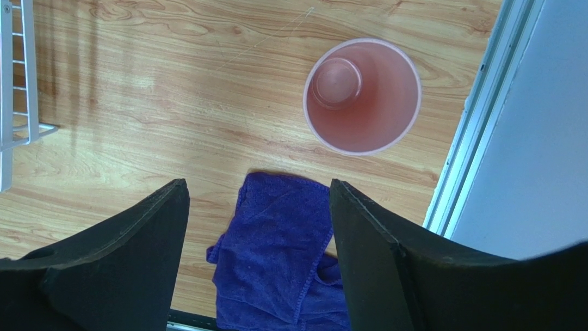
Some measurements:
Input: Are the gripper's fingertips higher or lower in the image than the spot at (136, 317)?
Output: higher
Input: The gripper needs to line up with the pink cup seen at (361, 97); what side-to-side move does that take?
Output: right: 11.0 cm
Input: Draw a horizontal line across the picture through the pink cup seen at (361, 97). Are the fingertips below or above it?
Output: below
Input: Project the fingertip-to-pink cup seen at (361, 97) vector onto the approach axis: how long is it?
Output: 19.7 cm
